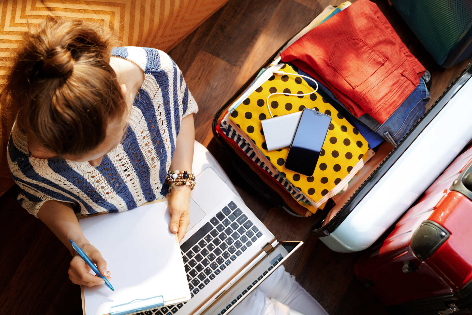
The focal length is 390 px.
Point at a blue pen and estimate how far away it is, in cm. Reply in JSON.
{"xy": [90, 263], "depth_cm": 68.4}
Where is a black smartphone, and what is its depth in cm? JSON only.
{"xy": [307, 142], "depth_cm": 93.6}
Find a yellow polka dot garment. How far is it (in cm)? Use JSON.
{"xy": [332, 146], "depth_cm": 94.3}
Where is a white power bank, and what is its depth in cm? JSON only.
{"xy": [280, 130], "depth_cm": 93.7}
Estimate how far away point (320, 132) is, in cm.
93.8
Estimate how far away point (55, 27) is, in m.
0.535
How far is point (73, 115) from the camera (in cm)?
51.9
